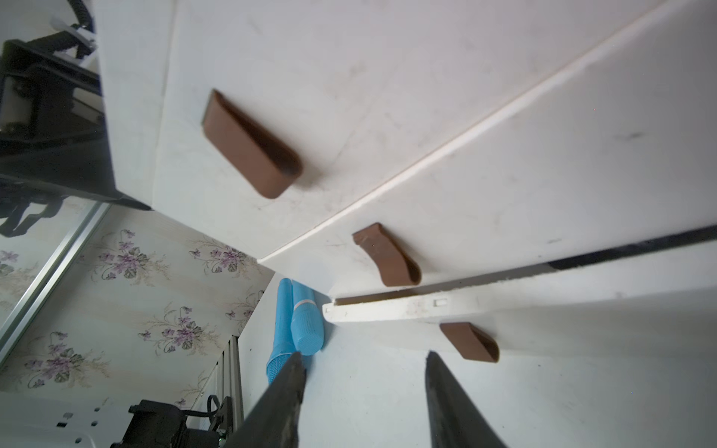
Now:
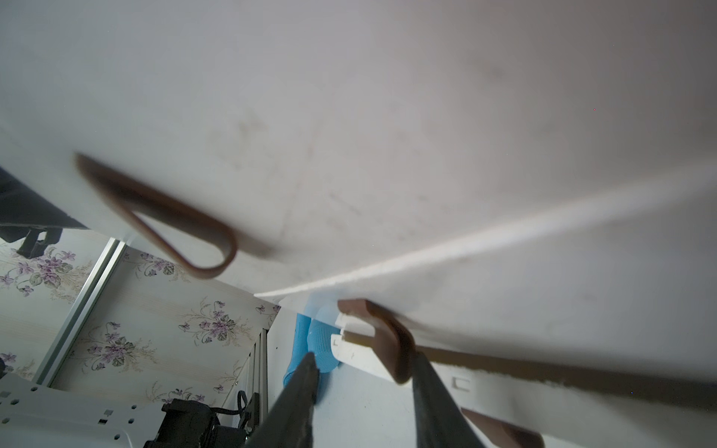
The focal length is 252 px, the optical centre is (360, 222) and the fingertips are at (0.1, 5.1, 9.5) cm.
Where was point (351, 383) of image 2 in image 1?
[336, 360]
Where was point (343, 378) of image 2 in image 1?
[327, 358]
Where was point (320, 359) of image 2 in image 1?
[305, 343]
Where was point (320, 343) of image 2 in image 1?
[305, 325]
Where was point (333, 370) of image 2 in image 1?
[316, 353]
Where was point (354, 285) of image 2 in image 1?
[376, 202]
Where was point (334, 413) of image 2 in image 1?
[319, 391]
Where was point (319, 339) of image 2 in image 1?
[304, 322]
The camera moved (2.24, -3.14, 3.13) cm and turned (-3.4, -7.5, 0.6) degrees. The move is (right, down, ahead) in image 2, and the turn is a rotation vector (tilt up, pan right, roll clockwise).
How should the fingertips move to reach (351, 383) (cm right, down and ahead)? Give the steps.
Same point in image 1: (336, 360)
Lens distortion: small
Without the rotation = (336, 360) rotated by (3.4, 7.5, -0.6) degrees = (371, 341)
Shift in y = 341 - 383 = -42 px
Pixels from centre = 341 - 222 = 119 px
Depth = (focal length * move down - pixels from centre * move ahead) / shift = (252 * (-3.14) - 119 * 3.13) / (-42) = (-791.28 - 372.47) / (-42) = -1163.75 / (-42) = 27.7 cm
Right of the camera ≈ -1.0 cm
Down from the camera ≈ 16.6 cm
Offset = (right, down, depth) - fingertips = (-1.0, 16.6, 27.7) - (0.1, 5.1, 9.5) = (-1.1, 11.5, 18.2) cm
Between the fingers? no
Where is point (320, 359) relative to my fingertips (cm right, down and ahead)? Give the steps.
Same point in image 1: (305, 343)
Lens distortion: small
Without the rotation = (305, 343) rotated by (3.4, 7.5, -0.6) degrees = (341, 323)
Shift in y = 323 - 359 = -36 px
Pixels from centre = 323 - 222 = 101 px
Depth = (focal length * move down - pixels from centre * move ahead) / shift = (252 * (-3.14) - 101 * 3.13) / (-36) = (-791.28 - 316.13) / (-36) = -1107.41 / (-36) = 30.8 cm
Right of the camera ≈ -4.9 cm
Down from the camera ≈ 15.7 cm
Offset = (right, down, depth) - fingertips = (-4.9, 15.7, 30.8) - (0.1, 5.1, 9.5) = (-5.0, 10.6, 21.3) cm
Between the fingers? no
